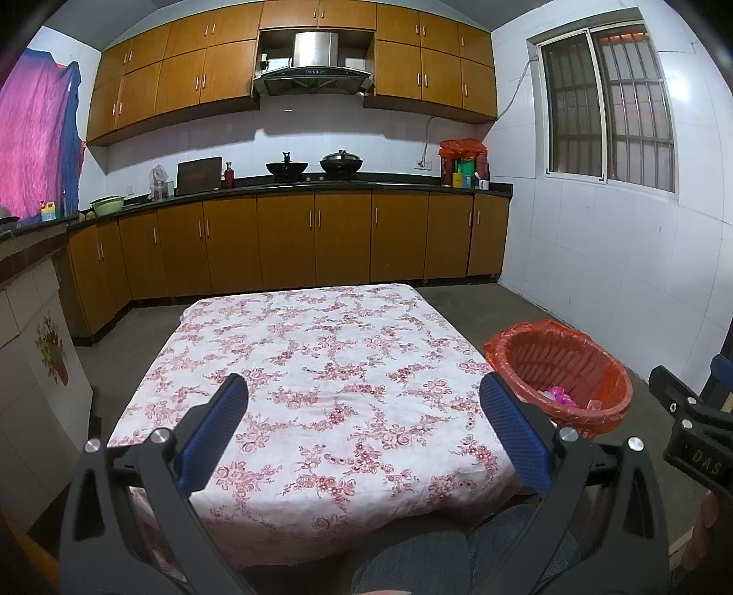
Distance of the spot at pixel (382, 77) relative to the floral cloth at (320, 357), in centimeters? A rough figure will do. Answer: roughly 214 cm
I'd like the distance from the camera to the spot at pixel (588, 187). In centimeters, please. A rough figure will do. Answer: roughly 123 cm
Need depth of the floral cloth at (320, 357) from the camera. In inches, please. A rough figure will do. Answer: roughly 17 in
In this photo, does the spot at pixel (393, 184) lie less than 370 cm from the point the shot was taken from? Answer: yep
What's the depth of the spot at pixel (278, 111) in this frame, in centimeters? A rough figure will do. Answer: roughly 189 cm
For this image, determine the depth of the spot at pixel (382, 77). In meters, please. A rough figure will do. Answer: roughly 1.63 m
